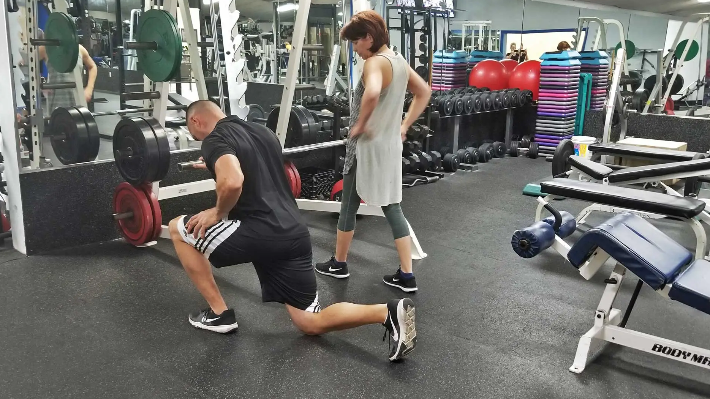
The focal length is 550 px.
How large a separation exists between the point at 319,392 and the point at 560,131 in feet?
18.5

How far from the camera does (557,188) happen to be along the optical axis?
9.21 feet

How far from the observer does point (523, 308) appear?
2.56 metres

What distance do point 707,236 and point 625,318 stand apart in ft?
6.90

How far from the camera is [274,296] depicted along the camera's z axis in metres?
2.11

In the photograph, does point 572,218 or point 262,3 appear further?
point 262,3

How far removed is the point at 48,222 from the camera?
3.23 meters

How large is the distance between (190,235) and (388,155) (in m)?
1.00

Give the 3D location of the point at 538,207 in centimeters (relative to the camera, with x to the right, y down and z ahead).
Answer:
(111, 5, 331)

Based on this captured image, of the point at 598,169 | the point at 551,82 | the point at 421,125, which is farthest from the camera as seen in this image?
the point at 551,82

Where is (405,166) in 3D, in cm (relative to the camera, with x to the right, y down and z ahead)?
(48, -31, 515)

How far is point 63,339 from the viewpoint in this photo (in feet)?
7.32

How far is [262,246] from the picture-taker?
201cm

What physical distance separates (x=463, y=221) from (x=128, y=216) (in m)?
2.28

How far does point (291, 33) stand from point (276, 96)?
0.68 meters

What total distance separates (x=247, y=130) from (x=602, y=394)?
156 cm

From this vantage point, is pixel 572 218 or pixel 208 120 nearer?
pixel 208 120

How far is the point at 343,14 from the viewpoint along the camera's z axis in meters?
3.66

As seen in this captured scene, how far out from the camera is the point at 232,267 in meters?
3.07

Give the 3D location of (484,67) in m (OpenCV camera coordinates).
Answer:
(1.69, -1.72, 7.11)

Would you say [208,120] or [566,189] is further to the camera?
[566,189]

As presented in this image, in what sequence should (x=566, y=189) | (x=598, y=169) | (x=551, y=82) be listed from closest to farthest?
(x=566, y=189), (x=598, y=169), (x=551, y=82)

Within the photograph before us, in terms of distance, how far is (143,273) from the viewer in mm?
2957
